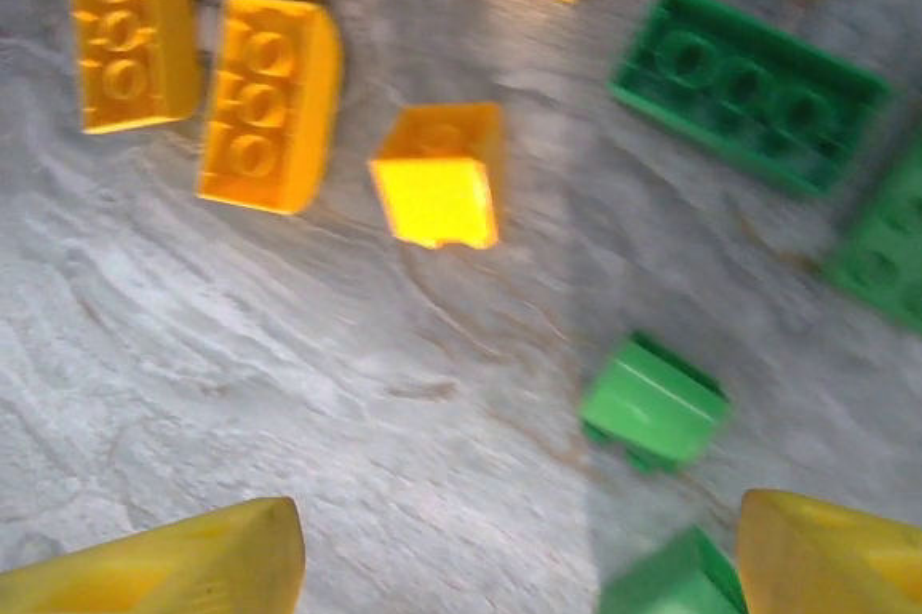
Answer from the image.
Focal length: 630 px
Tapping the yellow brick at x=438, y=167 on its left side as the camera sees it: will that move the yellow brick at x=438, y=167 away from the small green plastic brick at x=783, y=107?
No
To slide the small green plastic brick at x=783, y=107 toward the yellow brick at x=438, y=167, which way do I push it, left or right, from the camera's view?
Left
